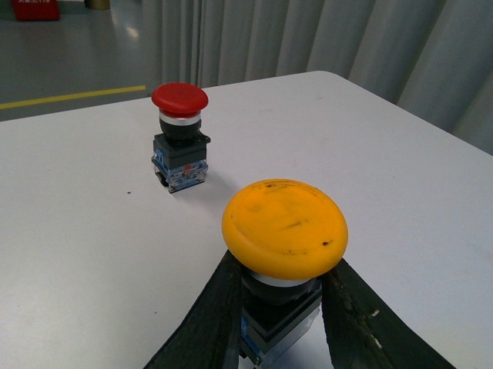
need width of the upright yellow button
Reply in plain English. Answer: Maybe 3.6 cm.
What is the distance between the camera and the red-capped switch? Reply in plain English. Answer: It's 22.4 cm away.
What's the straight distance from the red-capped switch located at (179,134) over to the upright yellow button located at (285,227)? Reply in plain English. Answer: About 16.0 cm.
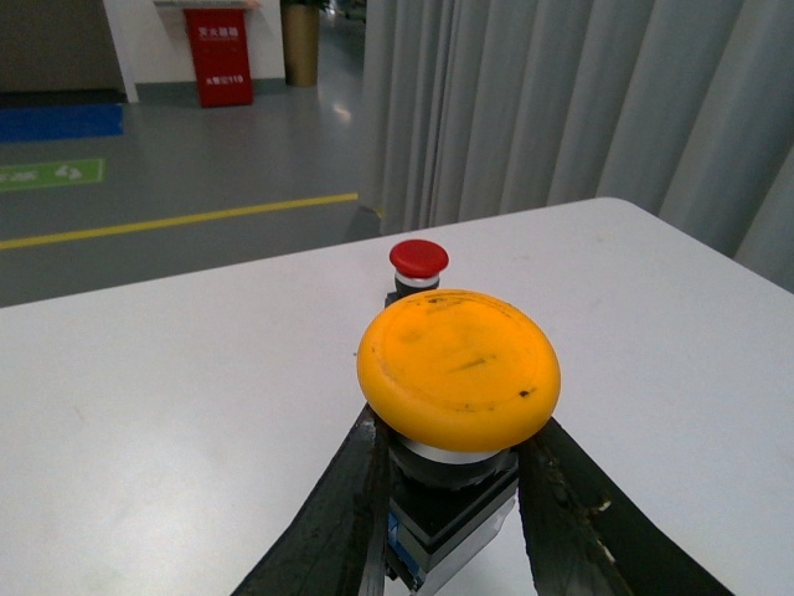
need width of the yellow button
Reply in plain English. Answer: Maybe 3.6 cm.
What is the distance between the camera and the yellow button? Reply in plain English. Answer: It's 8.4 cm away.
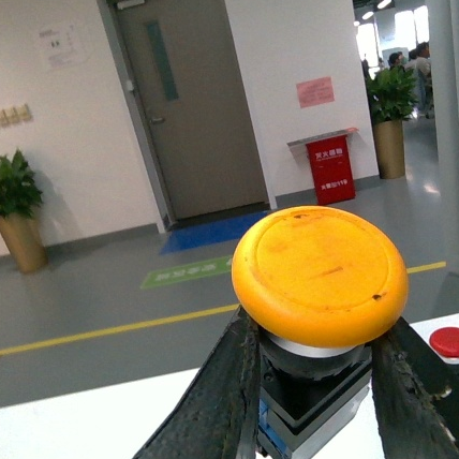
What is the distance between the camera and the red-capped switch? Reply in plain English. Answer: It's 37.0 cm away.
